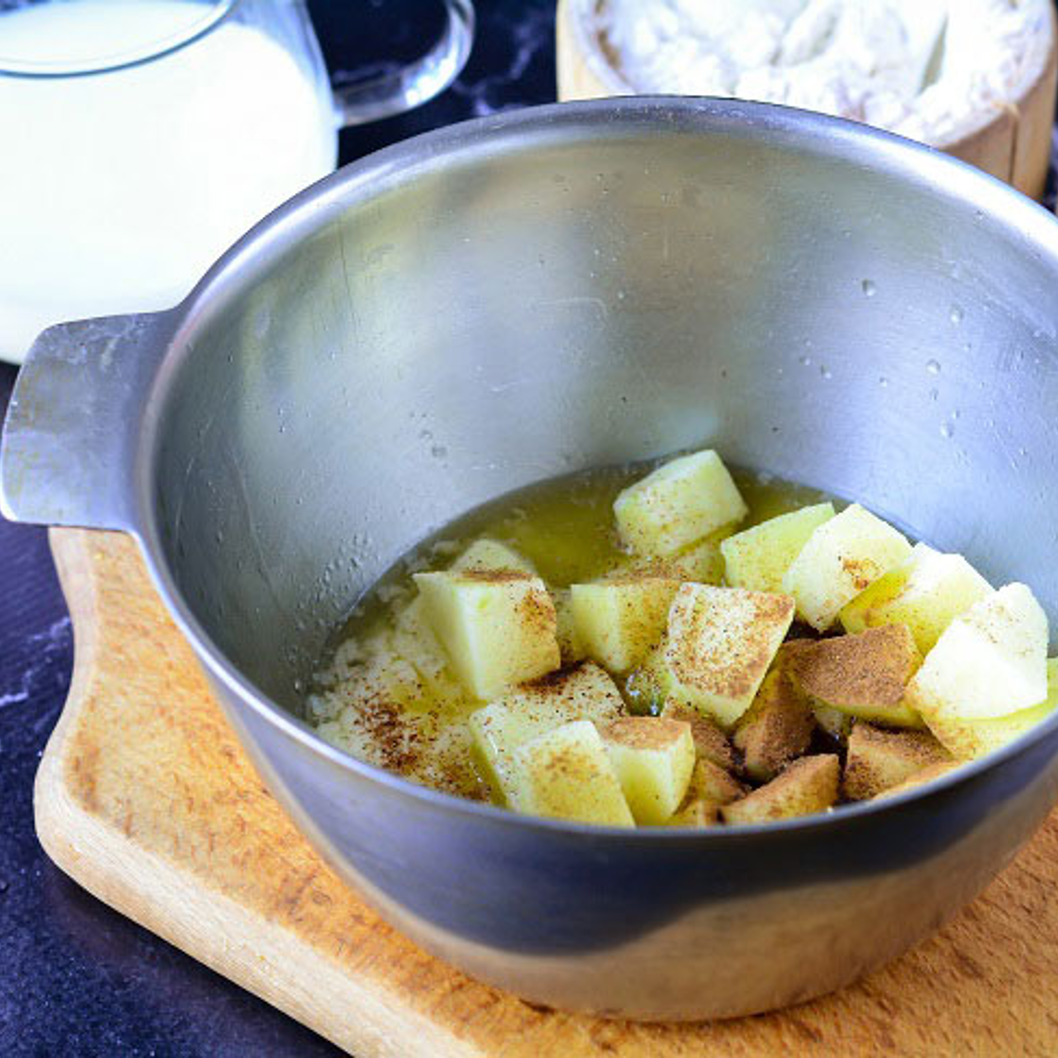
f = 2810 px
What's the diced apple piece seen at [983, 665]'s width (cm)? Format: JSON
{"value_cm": 2.0}
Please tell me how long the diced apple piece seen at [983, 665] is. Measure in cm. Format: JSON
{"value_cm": 2.8}
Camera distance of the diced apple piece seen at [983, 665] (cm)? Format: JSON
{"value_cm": 48.6}
